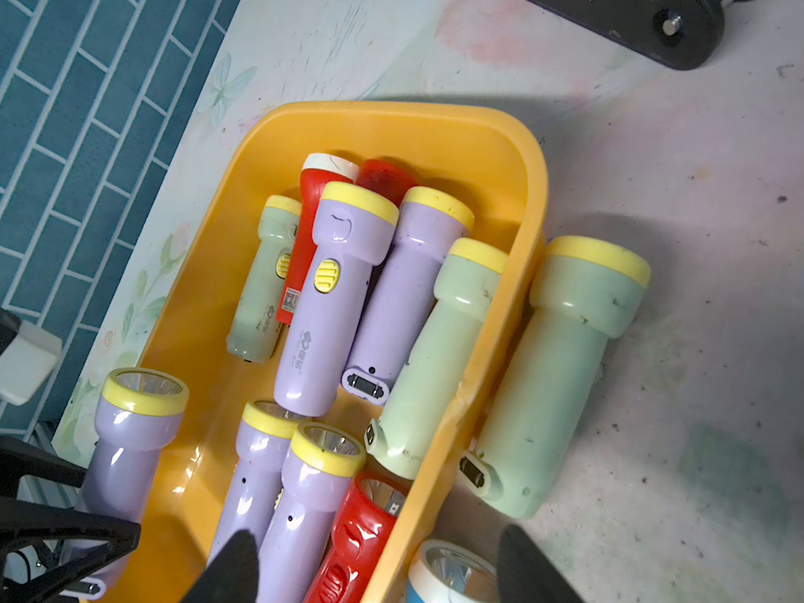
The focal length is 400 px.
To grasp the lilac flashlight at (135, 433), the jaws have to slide left.
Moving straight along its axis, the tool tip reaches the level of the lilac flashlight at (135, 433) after 0.12 m.
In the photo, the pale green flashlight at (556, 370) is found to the right of the gripper.
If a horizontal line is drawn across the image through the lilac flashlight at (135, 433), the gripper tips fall below it.
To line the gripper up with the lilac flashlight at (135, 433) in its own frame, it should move 0.13 m to the left and 0.07 m down.
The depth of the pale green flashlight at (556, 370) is 0.18 m.
